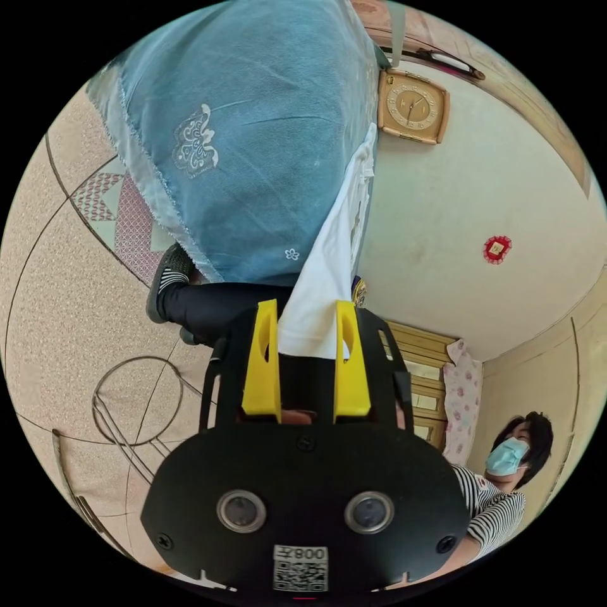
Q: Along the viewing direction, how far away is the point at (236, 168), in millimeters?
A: 224 millimeters
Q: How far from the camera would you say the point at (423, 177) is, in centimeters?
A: 108.2 centimeters
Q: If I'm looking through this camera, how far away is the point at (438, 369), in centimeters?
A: 250.5 centimeters
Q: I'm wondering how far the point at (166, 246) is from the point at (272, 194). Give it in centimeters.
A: 75.3 centimeters
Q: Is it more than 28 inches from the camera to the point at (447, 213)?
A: yes
